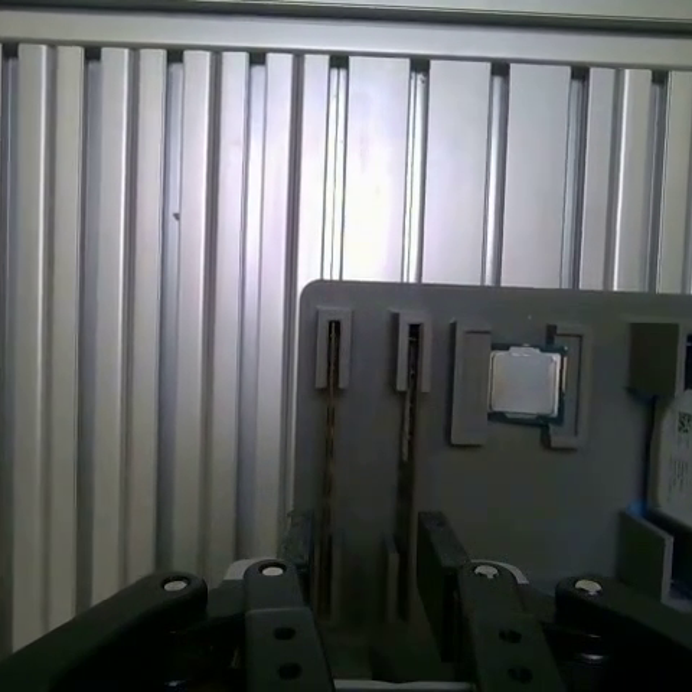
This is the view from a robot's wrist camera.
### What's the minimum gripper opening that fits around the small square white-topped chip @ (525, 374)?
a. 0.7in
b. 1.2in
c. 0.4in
b

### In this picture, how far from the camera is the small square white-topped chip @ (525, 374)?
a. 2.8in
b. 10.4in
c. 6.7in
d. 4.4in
b

